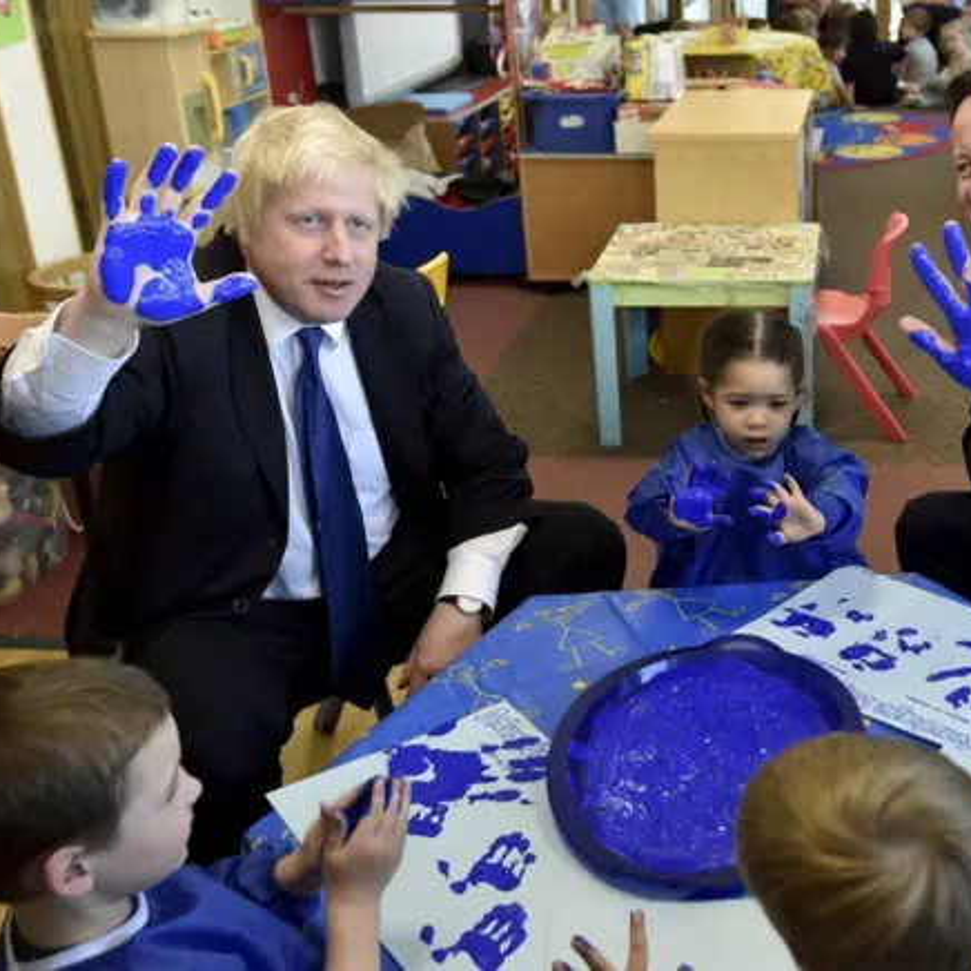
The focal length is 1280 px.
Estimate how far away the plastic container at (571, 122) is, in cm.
428.5
